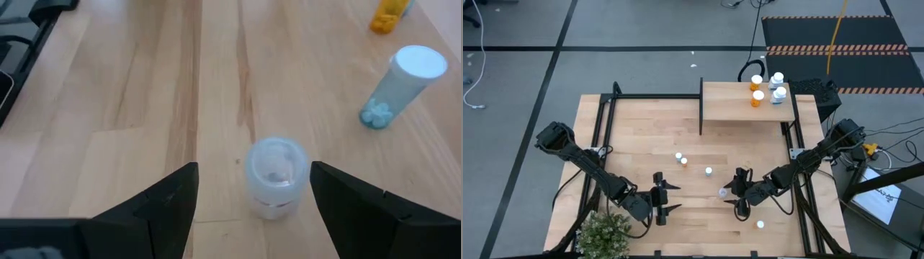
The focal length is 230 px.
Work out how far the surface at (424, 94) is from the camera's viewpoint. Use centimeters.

19.2

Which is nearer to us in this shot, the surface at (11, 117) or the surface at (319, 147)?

surface at (319, 147)

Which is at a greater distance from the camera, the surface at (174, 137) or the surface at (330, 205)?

surface at (174, 137)

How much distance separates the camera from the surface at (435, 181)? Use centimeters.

15.8

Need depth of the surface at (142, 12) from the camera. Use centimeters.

28.1

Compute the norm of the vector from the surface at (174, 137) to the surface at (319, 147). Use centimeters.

11.5

